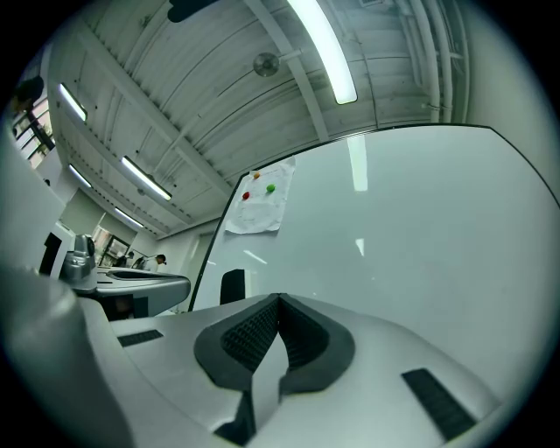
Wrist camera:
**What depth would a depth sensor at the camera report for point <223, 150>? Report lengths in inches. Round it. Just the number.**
64

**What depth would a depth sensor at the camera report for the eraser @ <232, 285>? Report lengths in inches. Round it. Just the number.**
9

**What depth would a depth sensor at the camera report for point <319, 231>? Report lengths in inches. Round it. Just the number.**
9

